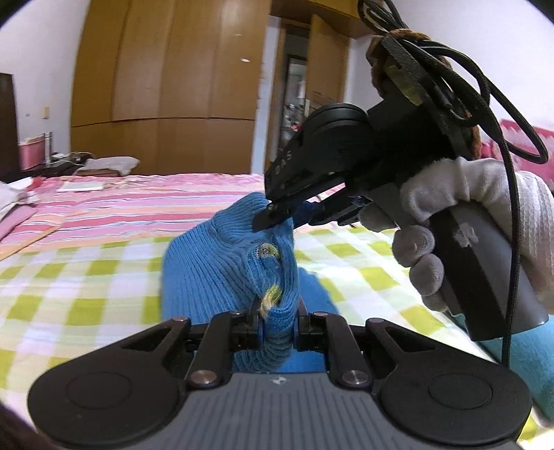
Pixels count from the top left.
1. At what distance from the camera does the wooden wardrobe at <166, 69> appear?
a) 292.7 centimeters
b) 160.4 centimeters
b
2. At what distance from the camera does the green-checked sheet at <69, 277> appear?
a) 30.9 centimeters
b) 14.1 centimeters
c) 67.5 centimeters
a
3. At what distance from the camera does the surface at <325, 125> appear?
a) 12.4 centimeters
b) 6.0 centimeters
a
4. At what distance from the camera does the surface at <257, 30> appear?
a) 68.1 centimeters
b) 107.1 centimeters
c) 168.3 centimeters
c
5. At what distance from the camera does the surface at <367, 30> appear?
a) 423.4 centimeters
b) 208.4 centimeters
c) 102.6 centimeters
b
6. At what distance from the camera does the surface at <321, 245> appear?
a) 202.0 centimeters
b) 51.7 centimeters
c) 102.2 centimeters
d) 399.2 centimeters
b
